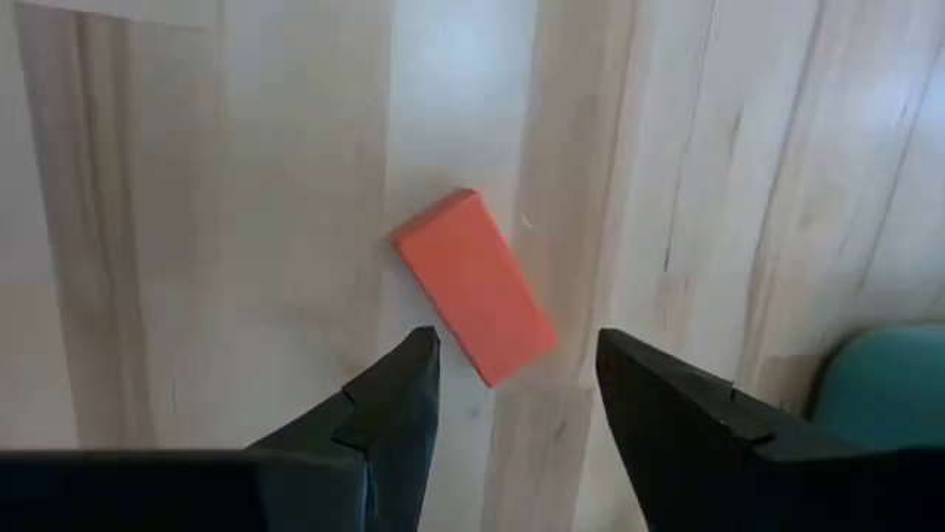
Question: what's the forward distance to the orange block at (454, 250) from the fingertips along the gripper's axis
Answer: 4 cm

Question: Would the tool's pointing direction hit within 0.9 cm of the orange block at (454, 250)? (Y/N)
Answer: N

